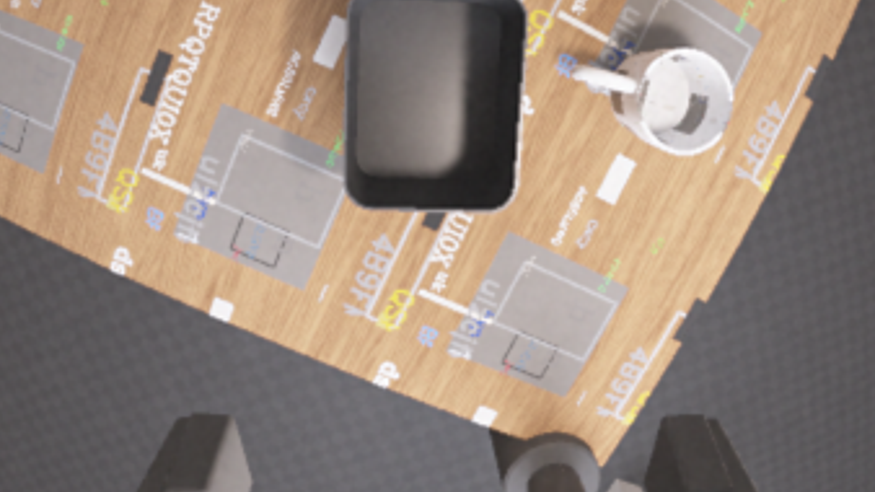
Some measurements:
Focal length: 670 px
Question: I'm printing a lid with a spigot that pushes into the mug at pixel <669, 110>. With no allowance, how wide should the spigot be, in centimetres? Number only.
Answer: 7

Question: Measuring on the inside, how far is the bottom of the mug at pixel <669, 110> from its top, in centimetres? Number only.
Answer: 7

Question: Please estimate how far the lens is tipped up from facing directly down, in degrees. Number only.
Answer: 17

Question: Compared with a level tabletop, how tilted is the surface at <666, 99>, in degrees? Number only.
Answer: 0

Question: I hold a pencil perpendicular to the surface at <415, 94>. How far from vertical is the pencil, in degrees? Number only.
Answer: 0

